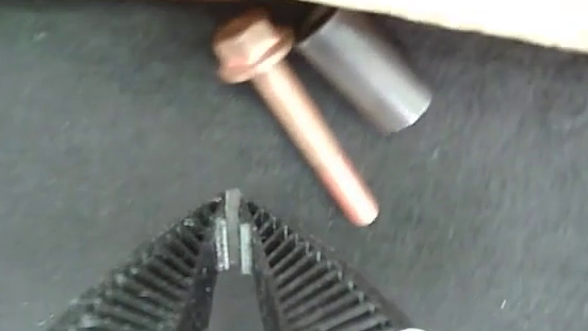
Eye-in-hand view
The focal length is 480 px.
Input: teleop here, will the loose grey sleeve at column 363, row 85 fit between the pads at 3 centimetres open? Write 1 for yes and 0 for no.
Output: 1
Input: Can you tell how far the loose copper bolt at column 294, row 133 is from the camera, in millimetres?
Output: 127 millimetres
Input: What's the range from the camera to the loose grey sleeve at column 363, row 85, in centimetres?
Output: 11.8 centimetres
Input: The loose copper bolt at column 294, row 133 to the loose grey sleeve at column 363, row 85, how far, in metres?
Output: 0.022 metres
